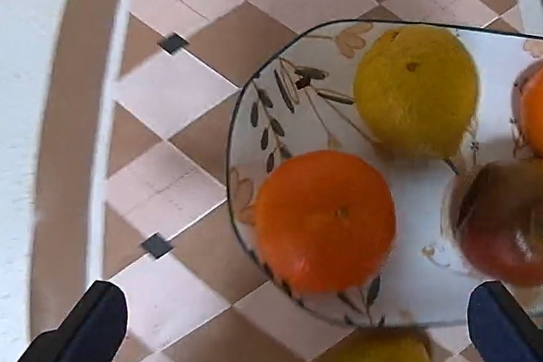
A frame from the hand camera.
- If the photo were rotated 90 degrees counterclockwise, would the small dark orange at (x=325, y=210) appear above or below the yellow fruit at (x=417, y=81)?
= below
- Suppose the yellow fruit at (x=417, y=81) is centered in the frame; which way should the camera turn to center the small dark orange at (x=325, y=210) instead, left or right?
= left
